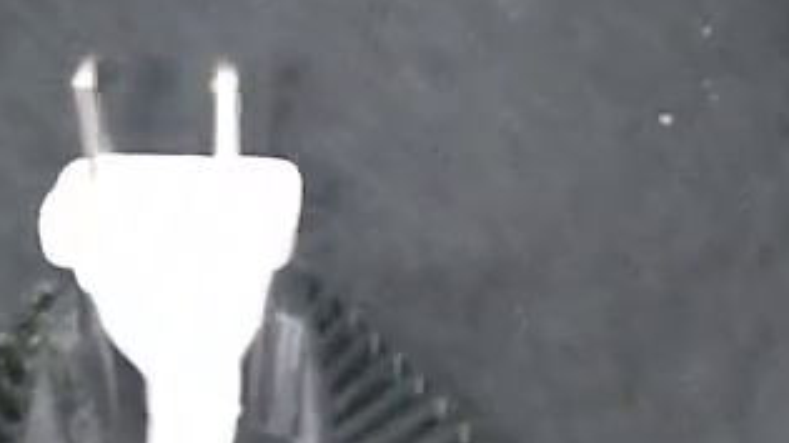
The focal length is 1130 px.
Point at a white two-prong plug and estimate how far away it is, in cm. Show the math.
Position in the image: (176, 241)
Opposite edges: (40, 231), (268, 289)
Size in the image = sqrt((268 - 40)^2 + (289 - 231)^2) = 235 px
Real size: about 2.4 cm
Depth = focal length * real size / size in the image = 1130 * 2.4 / 235 = 11.5 cm
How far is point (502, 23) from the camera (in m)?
0.116
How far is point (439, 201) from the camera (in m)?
0.123
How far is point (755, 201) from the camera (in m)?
0.128
